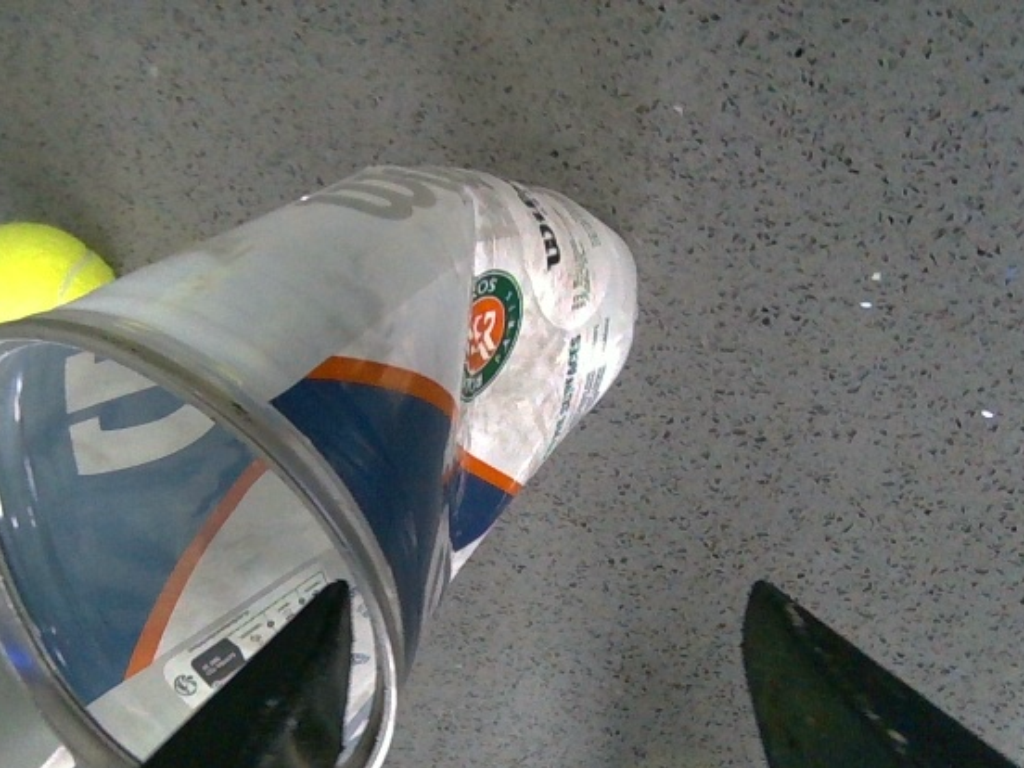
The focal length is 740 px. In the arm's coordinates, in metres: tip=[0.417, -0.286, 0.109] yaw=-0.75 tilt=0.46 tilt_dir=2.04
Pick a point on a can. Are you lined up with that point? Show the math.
Can: at (318, 397)
Spot straight below the gripper: (716, 348)
Gap right in the picture ≈ -0.026 m
Gap up in the picture ≈ 0.029 m (as if seen from straight overhead; perspective puts the point's pixel below the landing spot)
Picture right, in the arm's axes = (cos(yaw), sin(yaw)) = (cos(-0.75), sin(-0.75)) = (0.732, -0.682)
Picture up, in the arm's axes = (-sin(yaw), cos(yaw)) = (0.682, 0.732)
Move = gap right · picture right + gap up · picture up = -0.026 · (0.732, -0.682) + 0.029 · (0.682, 0.732) = (0.001, 0.039) m
Target = tip + move = (0.417, -0.286) + (0.001, 0.039) = (0.418, -0.247) m
Distance to move = √(0.001² + 0.039²) = 0.039 m
Lined up (within 0.02 m)? 0.039 ≥ 0.02, so no
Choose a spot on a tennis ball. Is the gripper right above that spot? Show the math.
Tennis ball: at (13, 269)
Spot straight below the gripper: (716, 348)
Gap right in the picture ≈ -0.263 m
Gap up in the picture ≈ 0.014 m
Picture right, in the arm's axes = (cos(yaw), sin(yaw)) = (cos(-0.75), sin(-0.75)) = (0.732, -0.682)
Picture up, in the arm's axes = (-sin(yaw), cos(yaw)) = (0.682, 0.732)
Move = gap right · picture right + gap up · picture up = -0.263 · (0.732, -0.682) + 0.014 · (0.682, 0.732) = (-0.183, 0.190) m
Target = tip + move = (0.417, -0.286) + (-0.183, 0.190) = (0.234, -0.096) m
Distance to move = √((-0.183)² + 0.190²) = 0.264 m
Lined up (within 0.02 m)? 0.264 ≥ 0.02, so no
